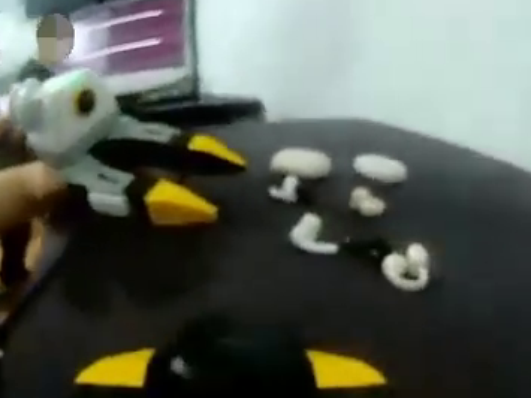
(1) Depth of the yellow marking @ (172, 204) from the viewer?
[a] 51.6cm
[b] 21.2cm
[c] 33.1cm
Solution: b
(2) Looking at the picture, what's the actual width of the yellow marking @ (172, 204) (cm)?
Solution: 2.7cm
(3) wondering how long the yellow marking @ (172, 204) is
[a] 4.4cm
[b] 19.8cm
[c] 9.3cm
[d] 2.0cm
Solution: a
